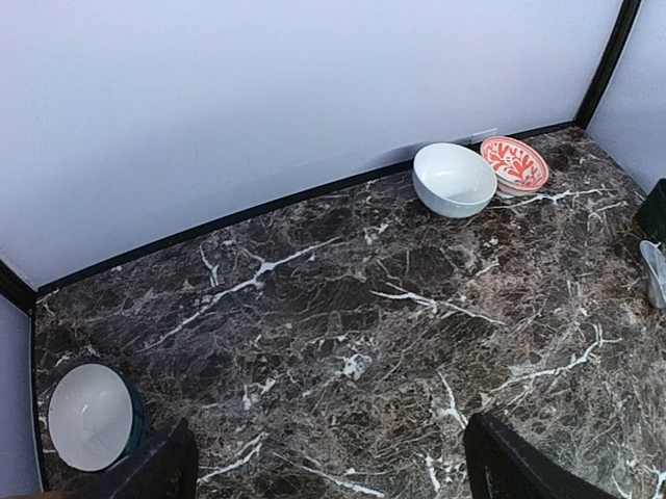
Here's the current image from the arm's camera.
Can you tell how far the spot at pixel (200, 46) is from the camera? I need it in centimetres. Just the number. 30.5
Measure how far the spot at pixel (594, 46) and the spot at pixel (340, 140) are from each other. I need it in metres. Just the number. 0.602
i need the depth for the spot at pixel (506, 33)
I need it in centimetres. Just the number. 42.5
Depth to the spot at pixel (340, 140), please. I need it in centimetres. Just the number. 47.9
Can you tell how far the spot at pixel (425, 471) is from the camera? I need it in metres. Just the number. 0.295
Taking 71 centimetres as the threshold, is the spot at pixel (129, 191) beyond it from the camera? No
